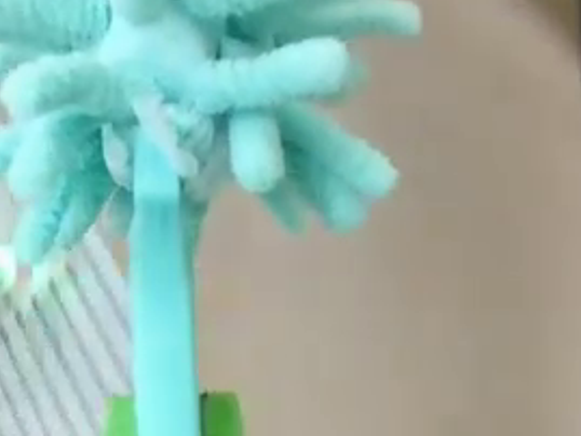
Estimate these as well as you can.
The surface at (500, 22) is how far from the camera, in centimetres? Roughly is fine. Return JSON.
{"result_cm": 61}

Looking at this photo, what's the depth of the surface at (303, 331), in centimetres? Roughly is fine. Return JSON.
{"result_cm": 60}

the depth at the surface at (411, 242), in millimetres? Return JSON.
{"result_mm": 590}

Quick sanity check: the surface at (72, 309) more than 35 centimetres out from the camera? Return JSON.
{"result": true}

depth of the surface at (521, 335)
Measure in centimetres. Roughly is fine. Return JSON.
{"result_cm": 54}

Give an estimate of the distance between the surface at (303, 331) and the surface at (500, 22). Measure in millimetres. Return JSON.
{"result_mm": 293}

